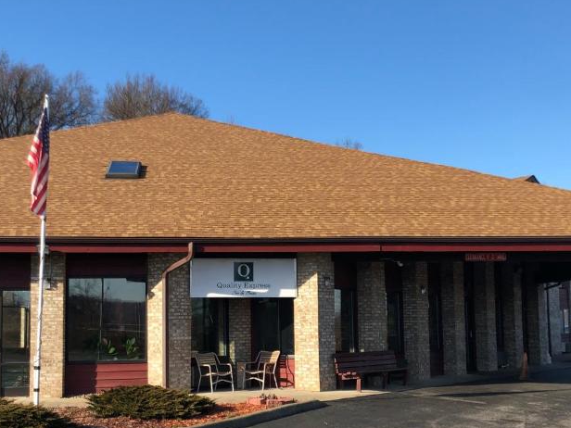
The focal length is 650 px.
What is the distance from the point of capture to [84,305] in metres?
15.2

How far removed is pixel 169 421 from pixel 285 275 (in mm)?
5458

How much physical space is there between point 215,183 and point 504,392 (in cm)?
919

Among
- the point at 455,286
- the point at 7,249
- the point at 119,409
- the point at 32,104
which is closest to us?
the point at 119,409

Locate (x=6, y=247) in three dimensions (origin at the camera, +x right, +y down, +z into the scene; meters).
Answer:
(-6.02, 0.73, 14.02)

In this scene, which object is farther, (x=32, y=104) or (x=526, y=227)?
(x=32, y=104)

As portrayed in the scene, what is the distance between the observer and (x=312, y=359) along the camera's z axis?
15.4m

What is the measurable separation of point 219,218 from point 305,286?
104 inches

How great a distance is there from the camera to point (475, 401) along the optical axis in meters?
14.2

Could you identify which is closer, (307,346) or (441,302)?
(307,346)

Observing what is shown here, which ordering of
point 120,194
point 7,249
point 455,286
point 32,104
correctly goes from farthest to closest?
1. point 32,104
2. point 455,286
3. point 120,194
4. point 7,249

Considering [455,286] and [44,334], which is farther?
[455,286]

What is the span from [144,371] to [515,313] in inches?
542

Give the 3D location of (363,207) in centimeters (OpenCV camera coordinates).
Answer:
(202, -14, 1697)

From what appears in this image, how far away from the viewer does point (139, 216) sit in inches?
605

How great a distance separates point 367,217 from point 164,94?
128 ft

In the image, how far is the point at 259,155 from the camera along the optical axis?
830 inches

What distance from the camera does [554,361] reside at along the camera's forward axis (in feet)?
89.0

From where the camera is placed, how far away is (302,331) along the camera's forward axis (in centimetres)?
1557

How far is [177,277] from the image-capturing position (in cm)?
1530

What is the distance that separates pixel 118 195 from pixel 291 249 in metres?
4.84

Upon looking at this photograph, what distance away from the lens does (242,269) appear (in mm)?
15368

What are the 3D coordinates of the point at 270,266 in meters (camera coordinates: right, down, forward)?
(-0.37, 1.25, 15.52)
